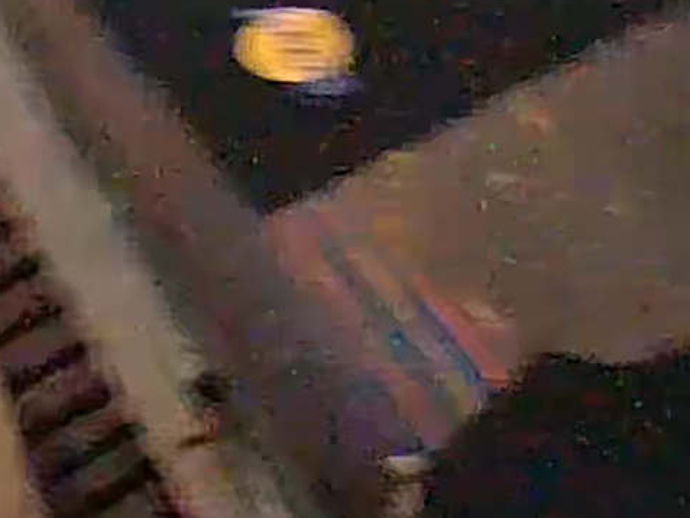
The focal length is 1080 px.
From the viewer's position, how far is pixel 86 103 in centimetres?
66.3

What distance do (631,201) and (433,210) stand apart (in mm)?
109

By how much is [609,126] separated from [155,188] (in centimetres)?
26.3

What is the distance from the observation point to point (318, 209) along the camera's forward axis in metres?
0.633

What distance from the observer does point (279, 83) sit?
667 millimetres

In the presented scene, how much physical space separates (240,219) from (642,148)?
22.9 cm

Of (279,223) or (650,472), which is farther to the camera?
(279,223)

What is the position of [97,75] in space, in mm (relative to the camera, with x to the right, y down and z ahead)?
(-156, -115, 671)

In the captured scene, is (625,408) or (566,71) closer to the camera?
(625,408)

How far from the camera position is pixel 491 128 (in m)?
0.628

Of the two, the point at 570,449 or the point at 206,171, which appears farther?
the point at 206,171

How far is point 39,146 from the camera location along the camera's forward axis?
643mm

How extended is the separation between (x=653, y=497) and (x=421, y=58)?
11.24 inches

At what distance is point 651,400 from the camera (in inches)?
21.64

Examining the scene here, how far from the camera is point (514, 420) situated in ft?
1.886

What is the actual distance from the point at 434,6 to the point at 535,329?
22.5 cm

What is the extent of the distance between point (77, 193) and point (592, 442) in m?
0.319

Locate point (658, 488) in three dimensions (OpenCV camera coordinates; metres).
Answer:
(0.152, 0.111, 0.543)

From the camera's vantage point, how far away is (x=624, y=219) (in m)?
0.573

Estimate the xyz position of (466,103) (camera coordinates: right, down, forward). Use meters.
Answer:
(0.072, -0.093, 0.642)

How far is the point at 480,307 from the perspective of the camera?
58.9 centimetres
